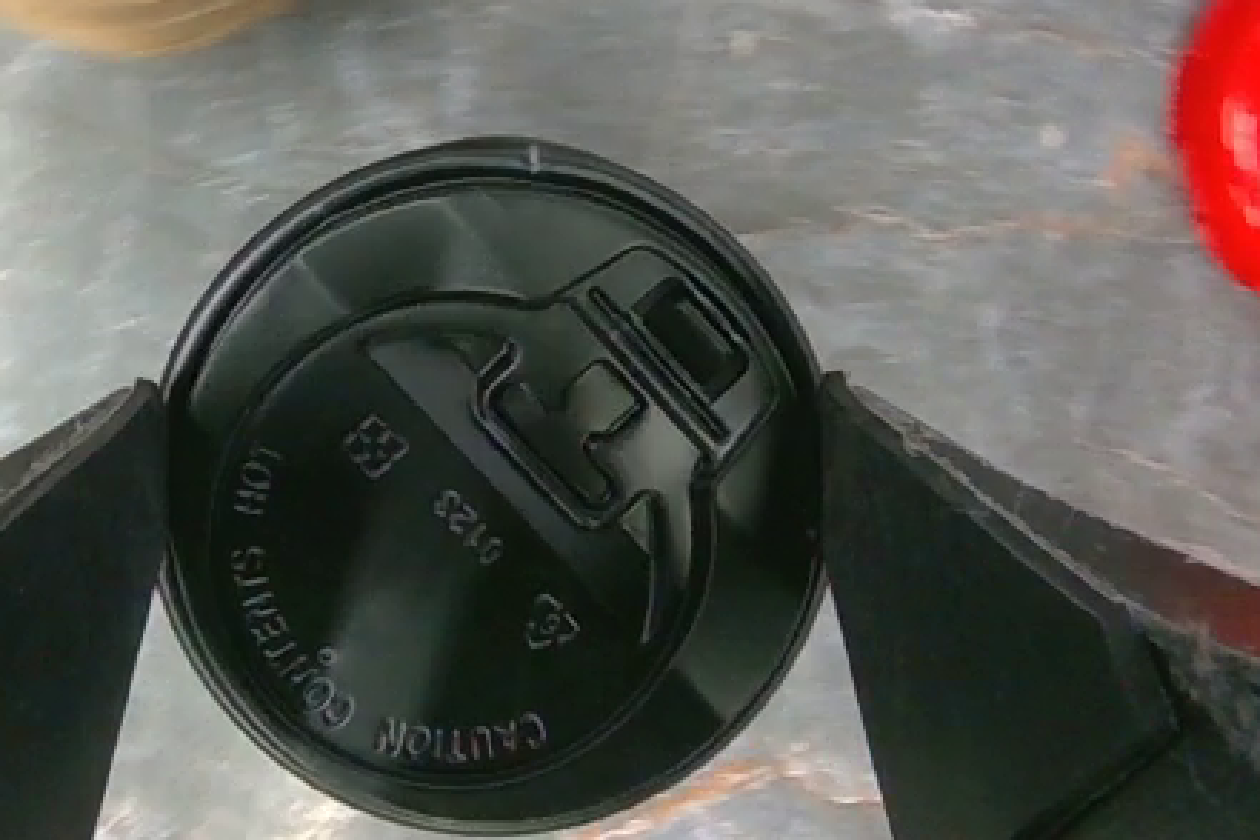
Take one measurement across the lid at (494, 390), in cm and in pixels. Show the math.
Real size ≈ 8.3 cm
Edges: (494, 141), (494, 832)
Size in the image = 832 - 141 = 691 px
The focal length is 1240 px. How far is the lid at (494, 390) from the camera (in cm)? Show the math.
Distance from the camera = focal length * real size / size in the image = 1240 * 8.3 / 691 = 14.9 cm
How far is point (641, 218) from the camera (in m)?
0.149
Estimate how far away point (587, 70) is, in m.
0.258
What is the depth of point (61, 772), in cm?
11.2
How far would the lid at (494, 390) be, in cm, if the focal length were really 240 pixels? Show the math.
Distance from the camera = focal length * real size / size in the image = 240 * 8.3 / 691 = 2.9 cm
